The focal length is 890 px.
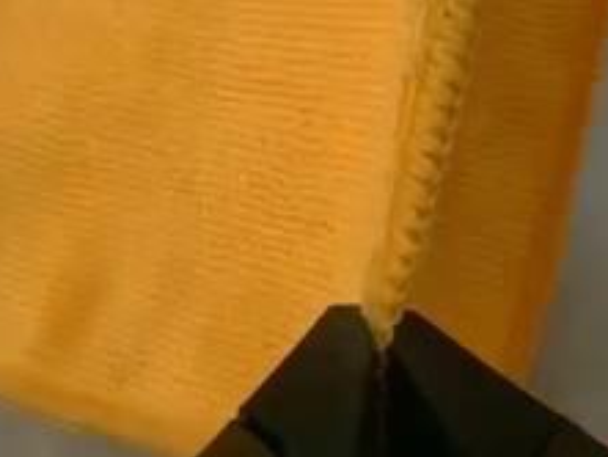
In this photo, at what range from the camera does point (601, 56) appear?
0.158 metres

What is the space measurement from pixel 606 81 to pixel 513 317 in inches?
1.81

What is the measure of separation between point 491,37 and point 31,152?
0.088 m

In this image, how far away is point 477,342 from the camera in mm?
151

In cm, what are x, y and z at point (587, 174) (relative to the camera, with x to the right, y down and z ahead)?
(5.0, -1.0, 15.8)

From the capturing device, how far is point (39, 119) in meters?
0.171

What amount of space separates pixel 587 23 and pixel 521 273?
4.6cm

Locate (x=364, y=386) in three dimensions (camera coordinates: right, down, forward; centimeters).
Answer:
(0.6, 1.5, 8.3)

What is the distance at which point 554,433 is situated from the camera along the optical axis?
7.3 cm

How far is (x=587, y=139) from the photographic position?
158mm

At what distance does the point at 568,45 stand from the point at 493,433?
100 millimetres

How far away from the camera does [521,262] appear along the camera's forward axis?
6.00 inches

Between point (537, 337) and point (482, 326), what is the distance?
0.013m

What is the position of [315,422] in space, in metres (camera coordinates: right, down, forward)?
(0.001, 0.016, 0.075)

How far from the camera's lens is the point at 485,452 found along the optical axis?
7.0 centimetres

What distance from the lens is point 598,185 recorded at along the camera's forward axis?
15.8cm

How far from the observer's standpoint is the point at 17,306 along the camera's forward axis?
16.8 centimetres
